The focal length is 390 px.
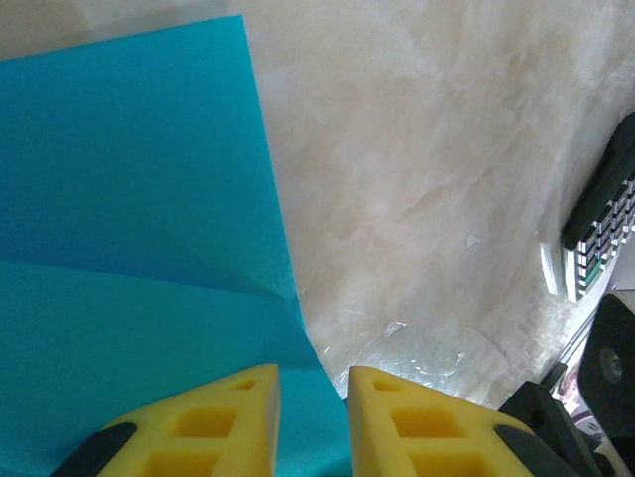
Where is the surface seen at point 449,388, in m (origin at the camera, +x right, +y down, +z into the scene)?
(0.074, 0.077, 0.206)

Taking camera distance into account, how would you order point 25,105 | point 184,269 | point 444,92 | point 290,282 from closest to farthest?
point 25,105 → point 184,269 → point 290,282 → point 444,92

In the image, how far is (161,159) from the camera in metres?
0.063

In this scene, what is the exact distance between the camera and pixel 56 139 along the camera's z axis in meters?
0.053

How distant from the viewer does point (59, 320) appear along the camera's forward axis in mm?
60

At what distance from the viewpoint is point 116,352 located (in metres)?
0.067

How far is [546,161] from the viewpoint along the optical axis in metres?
0.193

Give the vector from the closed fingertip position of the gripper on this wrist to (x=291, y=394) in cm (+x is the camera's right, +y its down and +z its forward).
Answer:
(-0.6, 0.5, 0.7)

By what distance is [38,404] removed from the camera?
6.1 centimetres

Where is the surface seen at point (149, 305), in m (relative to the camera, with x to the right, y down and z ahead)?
(-0.029, 0.011, 0.070)

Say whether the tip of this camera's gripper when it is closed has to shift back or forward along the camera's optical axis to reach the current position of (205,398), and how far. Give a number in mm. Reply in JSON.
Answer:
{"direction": "back", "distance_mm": 20}

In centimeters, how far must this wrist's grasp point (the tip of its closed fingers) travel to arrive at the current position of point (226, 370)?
2.2

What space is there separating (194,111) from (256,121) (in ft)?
0.041

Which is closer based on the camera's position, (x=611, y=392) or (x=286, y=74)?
(x=286, y=74)

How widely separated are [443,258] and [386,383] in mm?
80

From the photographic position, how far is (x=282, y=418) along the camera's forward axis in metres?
0.102

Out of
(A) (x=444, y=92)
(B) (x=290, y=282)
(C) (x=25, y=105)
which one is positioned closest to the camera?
(C) (x=25, y=105)

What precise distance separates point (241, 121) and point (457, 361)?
0.178 metres

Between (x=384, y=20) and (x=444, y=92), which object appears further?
(x=444, y=92)

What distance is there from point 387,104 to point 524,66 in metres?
0.080

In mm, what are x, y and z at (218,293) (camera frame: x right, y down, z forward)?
(-19, 10, 79)

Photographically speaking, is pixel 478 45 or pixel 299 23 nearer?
pixel 299 23

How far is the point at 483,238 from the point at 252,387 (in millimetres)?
130

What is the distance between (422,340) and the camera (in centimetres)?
16.1

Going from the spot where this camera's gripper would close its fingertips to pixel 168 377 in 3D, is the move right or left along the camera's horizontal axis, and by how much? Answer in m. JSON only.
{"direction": "left", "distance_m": 0.028}

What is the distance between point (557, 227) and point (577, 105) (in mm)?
79

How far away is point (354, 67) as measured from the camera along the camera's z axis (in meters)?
0.087
